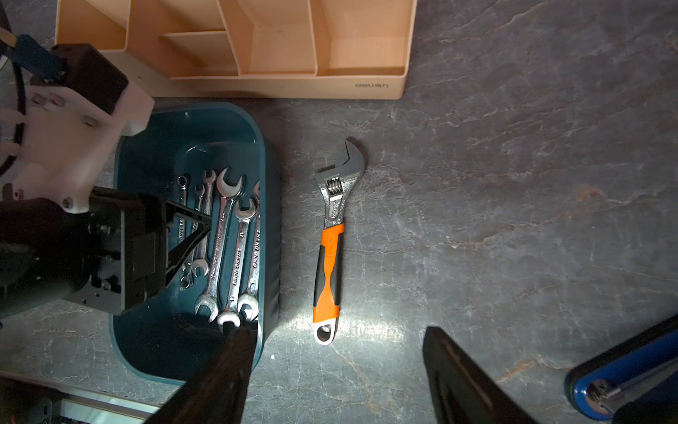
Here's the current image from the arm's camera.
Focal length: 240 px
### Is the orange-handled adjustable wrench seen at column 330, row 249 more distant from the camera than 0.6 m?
Nope.

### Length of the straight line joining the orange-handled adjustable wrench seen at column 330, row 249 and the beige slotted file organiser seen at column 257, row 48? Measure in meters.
0.213 m.

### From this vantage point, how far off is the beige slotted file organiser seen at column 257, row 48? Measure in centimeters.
25.1 cm.

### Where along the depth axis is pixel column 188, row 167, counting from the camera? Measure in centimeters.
30.2 cm.

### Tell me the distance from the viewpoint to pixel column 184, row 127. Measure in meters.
0.263 m.

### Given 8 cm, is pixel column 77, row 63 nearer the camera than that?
Nope.

